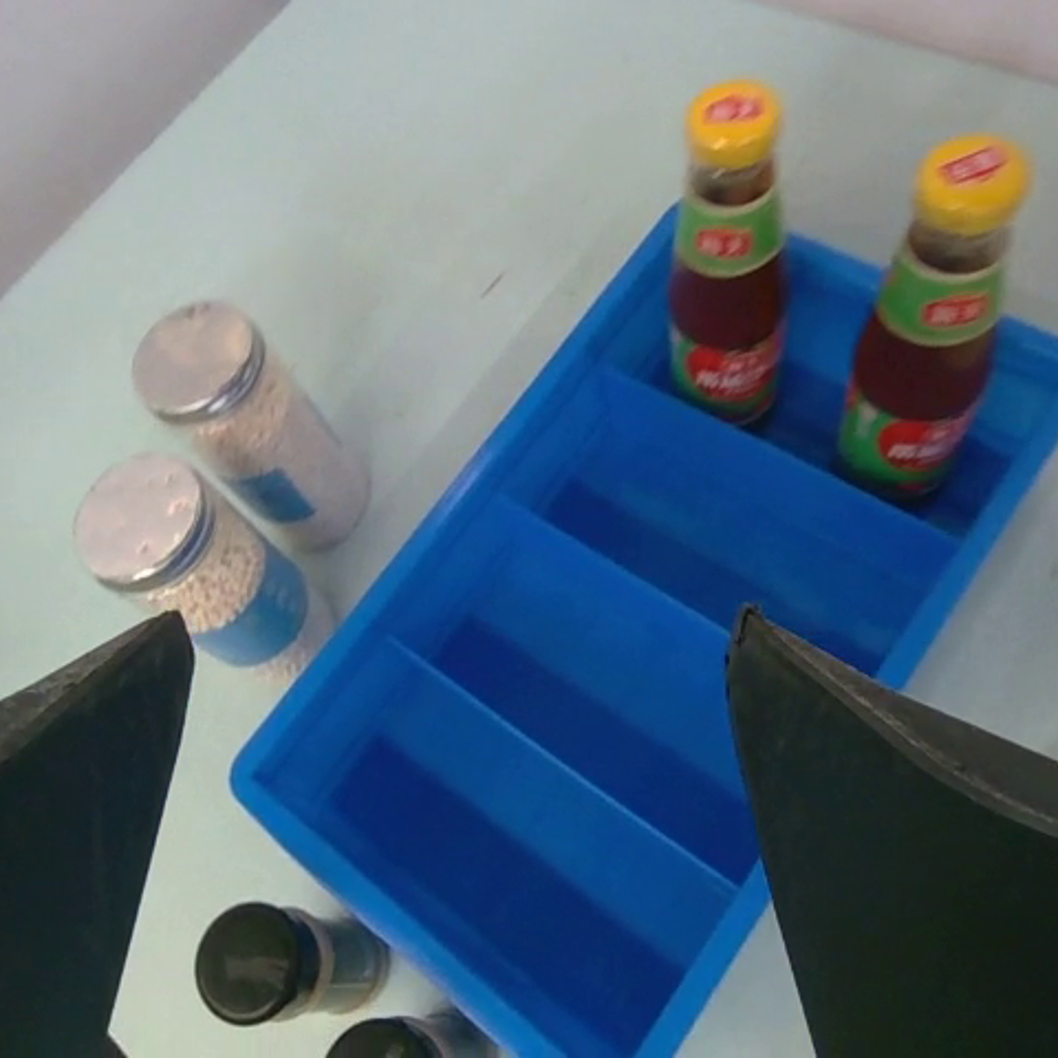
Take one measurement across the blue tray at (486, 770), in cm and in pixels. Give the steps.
Real size ≈ 34.5 cm
Edges: (419, 965), (859, 263)
Size in pixels = sqrt((859 - 419)^2 + (965 - 263)^2) = 828 px
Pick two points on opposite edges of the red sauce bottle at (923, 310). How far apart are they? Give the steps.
Real size ≈ 4.3 cm
Edges: (879, 295), (994, 335)
Size in pixels = sqrt((994 - 879)^2 + (335 - 295)^2) = 122 px
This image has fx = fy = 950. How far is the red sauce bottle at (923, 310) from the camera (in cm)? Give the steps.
Distance = focal length * real size / size in pixels = 950 * 4.3 / 122 = 33.5 cm
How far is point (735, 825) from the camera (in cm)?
40.9
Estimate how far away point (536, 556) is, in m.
0.469
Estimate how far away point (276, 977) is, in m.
0.333
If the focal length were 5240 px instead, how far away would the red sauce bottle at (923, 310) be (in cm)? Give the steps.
Distance = focal length * real size / size in pixels = 5240 * 4.3 / 122 = 184.7 cm
